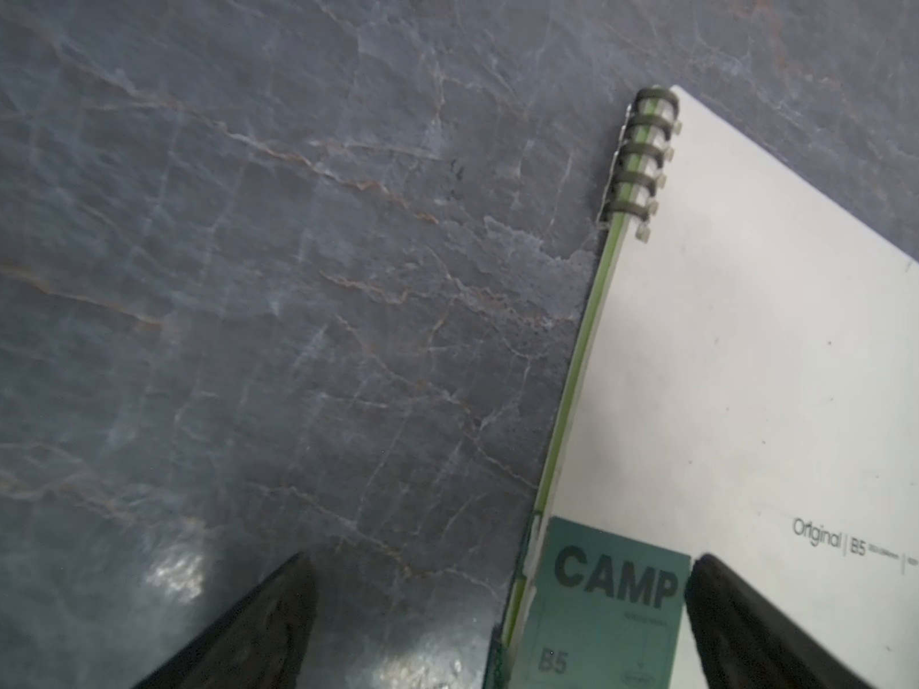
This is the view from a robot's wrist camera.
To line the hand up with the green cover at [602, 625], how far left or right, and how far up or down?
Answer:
Right by 3.0 cm, down by 3.9 cm.
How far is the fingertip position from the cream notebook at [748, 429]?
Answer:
10.9 cm.
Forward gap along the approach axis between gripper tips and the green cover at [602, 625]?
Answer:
0.9 cm.
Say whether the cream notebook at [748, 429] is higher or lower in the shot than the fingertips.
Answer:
Higher.
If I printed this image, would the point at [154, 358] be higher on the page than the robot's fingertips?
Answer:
Yes.
